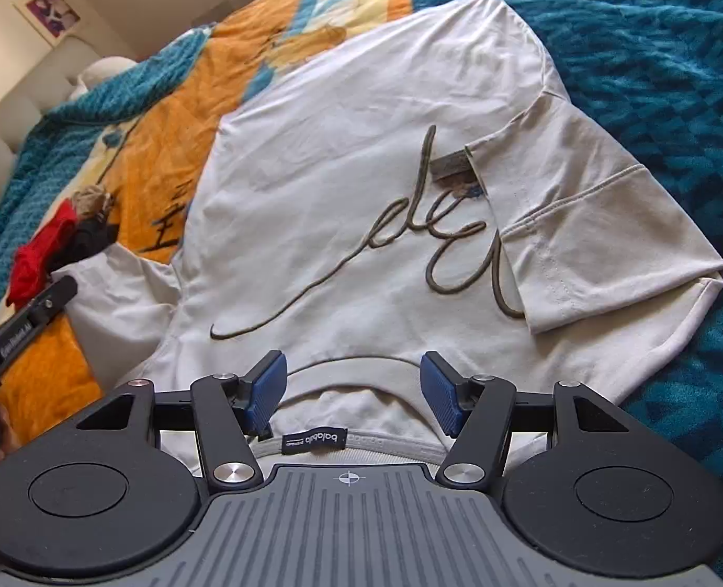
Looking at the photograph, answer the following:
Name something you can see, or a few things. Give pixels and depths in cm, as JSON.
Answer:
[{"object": "white T-shirt", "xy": [356, 162], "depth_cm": 31.7}, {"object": "collar", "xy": [345, 413], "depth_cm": 19.1}]

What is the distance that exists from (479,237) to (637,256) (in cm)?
9.5

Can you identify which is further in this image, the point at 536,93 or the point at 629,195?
the point at 536,93

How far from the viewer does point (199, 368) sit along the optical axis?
277 mm

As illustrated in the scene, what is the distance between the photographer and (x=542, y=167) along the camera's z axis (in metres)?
0.218

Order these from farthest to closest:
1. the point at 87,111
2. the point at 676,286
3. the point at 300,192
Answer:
the point at 87,111, the point at 300,192, the point at 676,286

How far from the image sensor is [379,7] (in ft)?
1.699

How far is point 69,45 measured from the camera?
1.251m

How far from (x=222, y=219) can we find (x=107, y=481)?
36.5 cm

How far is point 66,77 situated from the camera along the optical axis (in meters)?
1.214

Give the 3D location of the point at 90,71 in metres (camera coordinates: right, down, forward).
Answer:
(-1.190, -0.957, 1.196)

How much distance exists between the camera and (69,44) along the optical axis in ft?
4.100

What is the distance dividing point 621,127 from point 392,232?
181mm

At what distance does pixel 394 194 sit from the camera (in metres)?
0.279

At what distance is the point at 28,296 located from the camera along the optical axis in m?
0.512

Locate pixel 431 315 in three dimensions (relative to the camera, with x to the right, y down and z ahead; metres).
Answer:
(0.038, 0.012, 0.212)

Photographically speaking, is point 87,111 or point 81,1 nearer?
point 87,111

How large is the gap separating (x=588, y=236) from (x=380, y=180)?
16.5 centimetres
